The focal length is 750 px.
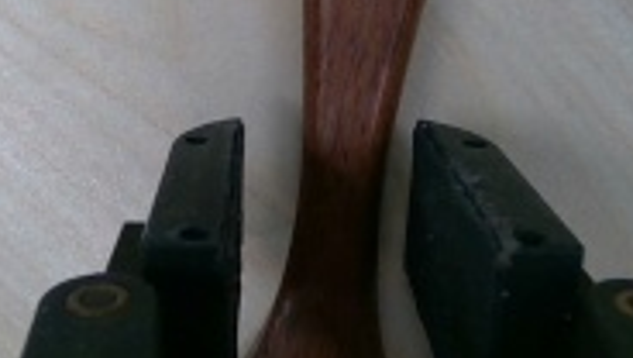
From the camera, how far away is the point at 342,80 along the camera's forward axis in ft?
0.305

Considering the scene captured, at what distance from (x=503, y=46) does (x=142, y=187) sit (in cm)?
6.1

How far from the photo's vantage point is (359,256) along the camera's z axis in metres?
0.098

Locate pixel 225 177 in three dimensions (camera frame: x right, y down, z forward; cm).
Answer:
(-1.0, 0.0, 8.0)

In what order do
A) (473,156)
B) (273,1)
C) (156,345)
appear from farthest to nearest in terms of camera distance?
(273,1), (473,156), (156,345)

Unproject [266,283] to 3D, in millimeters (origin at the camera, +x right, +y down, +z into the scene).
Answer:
(-8, 15, 112)

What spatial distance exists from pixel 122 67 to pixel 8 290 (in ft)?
0.140

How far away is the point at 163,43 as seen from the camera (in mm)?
116

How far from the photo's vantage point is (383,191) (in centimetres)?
10.1

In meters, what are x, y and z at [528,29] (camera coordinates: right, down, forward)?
(0.032, -0.023, 0.115)

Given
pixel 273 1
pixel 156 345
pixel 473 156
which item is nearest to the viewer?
pixel 156 345

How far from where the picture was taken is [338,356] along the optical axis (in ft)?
0.319

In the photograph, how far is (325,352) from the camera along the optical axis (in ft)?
0.319

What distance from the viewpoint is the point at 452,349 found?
0.083 m

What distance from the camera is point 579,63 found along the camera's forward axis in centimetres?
11.6

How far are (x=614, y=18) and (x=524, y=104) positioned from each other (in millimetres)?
18

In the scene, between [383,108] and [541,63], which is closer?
[383,108]

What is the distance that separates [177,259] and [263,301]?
0.147ft

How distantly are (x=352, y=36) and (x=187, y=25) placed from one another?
0.113 feet

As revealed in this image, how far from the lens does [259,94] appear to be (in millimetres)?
117

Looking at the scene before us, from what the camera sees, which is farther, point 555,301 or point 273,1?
point 273,1

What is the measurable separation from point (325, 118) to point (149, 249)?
3.4cm

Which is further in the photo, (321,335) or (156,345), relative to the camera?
(321,335)
